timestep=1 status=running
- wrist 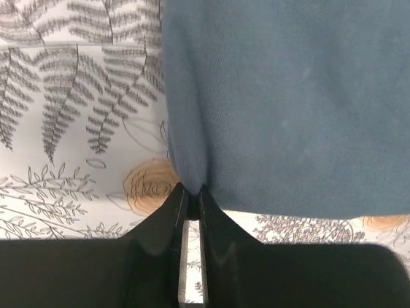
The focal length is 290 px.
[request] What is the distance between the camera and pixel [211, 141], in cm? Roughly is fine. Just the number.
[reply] 12
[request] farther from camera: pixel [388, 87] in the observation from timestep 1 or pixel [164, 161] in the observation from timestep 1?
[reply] pixel [164, 161] in the observation from timestep 1
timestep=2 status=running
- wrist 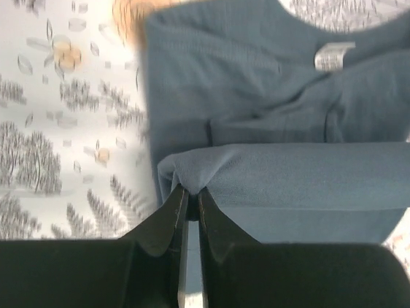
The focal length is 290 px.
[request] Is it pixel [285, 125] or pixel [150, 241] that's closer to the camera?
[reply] pixel [150, 241]
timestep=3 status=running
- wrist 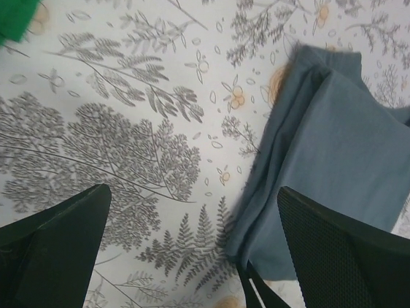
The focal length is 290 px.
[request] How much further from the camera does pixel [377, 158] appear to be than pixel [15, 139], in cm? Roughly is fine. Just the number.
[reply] 15
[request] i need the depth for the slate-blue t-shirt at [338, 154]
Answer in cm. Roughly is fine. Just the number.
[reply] 27
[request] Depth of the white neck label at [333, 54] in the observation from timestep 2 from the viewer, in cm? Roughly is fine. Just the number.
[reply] 22
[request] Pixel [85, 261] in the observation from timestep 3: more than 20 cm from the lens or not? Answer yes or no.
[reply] No
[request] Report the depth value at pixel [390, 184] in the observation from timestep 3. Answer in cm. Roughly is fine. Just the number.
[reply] 34
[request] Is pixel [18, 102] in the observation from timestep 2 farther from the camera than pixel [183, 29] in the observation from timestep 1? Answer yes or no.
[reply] Yes
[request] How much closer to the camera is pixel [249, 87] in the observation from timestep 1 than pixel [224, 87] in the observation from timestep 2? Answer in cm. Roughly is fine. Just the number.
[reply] 9
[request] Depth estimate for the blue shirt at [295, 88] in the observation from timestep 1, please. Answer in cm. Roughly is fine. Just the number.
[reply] 11
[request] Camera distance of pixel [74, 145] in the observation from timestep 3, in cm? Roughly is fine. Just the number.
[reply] 18
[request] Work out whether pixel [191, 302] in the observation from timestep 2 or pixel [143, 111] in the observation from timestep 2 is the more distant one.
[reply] pixel [191, 302] in the observation from timestep 2
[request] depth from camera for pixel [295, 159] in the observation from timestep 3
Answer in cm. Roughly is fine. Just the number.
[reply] 24
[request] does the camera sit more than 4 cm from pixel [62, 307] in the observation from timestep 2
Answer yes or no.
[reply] No
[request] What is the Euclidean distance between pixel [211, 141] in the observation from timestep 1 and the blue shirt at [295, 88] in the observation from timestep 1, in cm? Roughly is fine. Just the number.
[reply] 4
